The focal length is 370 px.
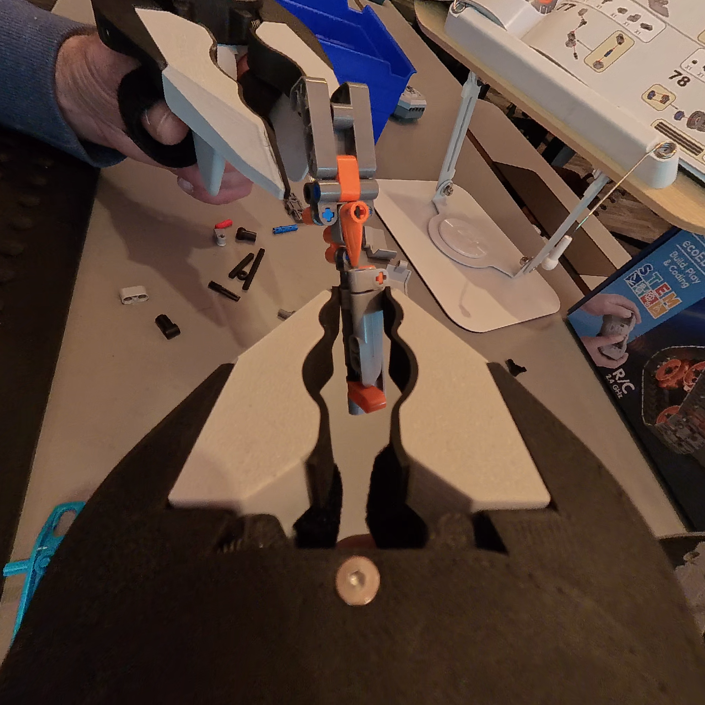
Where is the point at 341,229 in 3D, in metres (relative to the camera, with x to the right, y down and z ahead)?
(-0.004, -0.046, 0.131)

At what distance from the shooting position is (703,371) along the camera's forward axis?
0.277 meters

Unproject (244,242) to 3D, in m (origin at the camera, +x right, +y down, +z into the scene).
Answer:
(-0.090, -0.095, 0.306)

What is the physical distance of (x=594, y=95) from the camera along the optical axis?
0.739 feet

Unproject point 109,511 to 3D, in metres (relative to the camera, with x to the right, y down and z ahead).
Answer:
(-0.040, 0.026, 0.065)

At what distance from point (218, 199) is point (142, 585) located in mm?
239

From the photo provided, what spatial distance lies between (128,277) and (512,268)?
0.368 m

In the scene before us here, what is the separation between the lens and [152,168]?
1.045 feet

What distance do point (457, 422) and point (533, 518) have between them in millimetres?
22

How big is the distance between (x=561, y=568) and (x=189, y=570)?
5.3 cm

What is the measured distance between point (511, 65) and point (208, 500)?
335 mm

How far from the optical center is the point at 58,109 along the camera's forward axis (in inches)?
9.01

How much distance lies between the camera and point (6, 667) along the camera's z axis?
0.164ft

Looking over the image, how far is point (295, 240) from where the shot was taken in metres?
0.326

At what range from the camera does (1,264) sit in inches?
8.25

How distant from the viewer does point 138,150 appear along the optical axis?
0.232m

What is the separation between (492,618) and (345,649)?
0.061 feet

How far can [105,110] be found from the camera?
0.210m
